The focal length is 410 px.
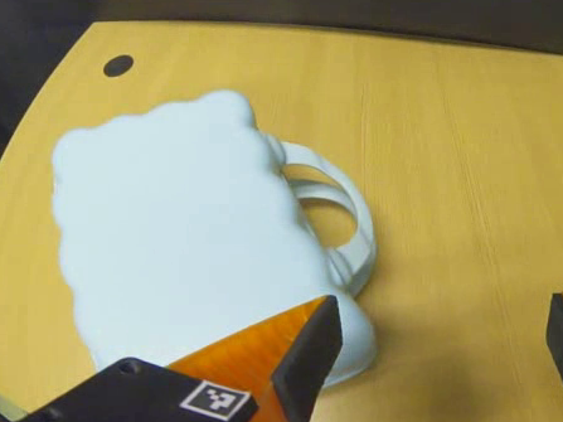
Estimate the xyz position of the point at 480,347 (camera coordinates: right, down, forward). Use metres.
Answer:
(0.182, 0.165, 0.352)

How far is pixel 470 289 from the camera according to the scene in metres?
0.385

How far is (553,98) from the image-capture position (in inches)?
20.49

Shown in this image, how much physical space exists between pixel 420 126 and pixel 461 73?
0.164 meters

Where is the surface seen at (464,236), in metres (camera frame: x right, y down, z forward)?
(0.201, 0.036, 0.418)

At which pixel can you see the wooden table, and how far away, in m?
(501, 183), 0.447 m

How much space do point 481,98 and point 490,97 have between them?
1.7cm

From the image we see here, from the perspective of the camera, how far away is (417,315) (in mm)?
379

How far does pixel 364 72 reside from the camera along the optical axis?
1.866 feet

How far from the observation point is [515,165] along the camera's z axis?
1.506 ft

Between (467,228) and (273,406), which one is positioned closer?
(273,406)

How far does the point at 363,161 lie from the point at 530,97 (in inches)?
12.70

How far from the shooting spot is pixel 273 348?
0.393 feet

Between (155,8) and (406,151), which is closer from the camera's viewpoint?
(406,151)

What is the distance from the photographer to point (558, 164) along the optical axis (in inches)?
17.83

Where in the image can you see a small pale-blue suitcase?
[174, 233]

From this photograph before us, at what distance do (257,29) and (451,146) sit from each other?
408 millimetres

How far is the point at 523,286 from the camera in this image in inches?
14.81

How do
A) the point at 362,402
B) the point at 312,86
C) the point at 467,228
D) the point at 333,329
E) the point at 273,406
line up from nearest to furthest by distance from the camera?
the point at 273,406, the point at 333,329, the point at 362,402, the point at 467,228, the point at 312,86
